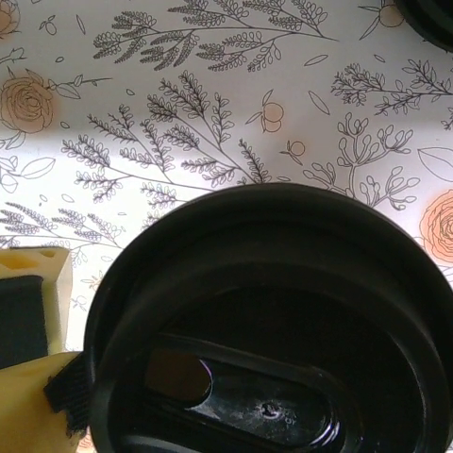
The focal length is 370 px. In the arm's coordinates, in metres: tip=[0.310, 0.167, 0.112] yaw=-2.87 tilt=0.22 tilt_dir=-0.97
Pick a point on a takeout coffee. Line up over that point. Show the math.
Takeout coffee: pixel (280, 312)
Where the gripper would land: (277, 366)
Gap right in the picture ≈ 0.002 m
Gap up in the picture ≈ 0.021 m
Picture right, in the arm's axes = (cos(yaw), sin(yaw)) = (cos(-2.87), sin(-2.87)) = (-0.963, -0.268)
Picture up, in the arm's axes = (-sin(yaw), cos(yaw)) = (0.268, -0.963)
Move = gap right · picture right + gap up · picture up = 0.002 · (-0.963, -0.268) + 0.021 · (0.268, -0.963) = (0.004, -0.021) m
Target = tip + move = (0.310, 0.167) + (0.004, -0.021) = (0.314, 0.146) m
Length of the move = √(0.004² + (-0.021)²) = 0.021 m
Lined up before the move (within 0.02 m)? 0.021 ≥ 0.02, so no
